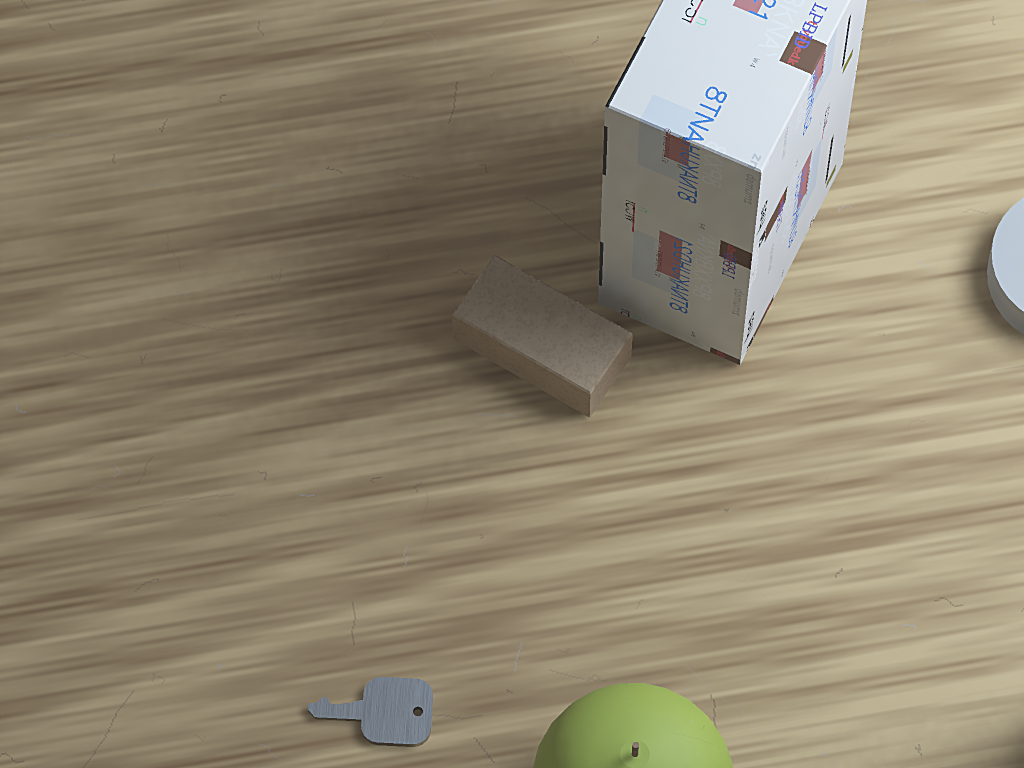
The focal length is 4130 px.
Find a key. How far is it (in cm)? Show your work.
Pixel: (386, 711)
Opposite edges: (308, 707), (431, 713)
Size in the image = √((431 - 308)² + (713 - 707)²) = 123 px
Physical size ≈ 4.8 cm
Distance from the camera = focal length · physical size / size in the image = 4130 · 4.8 / 123 = 161.2 cm
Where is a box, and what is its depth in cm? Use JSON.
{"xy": [722, 160], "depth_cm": 152.6}
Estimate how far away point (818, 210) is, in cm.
170.5
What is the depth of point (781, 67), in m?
1.54
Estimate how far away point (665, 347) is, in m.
1.68
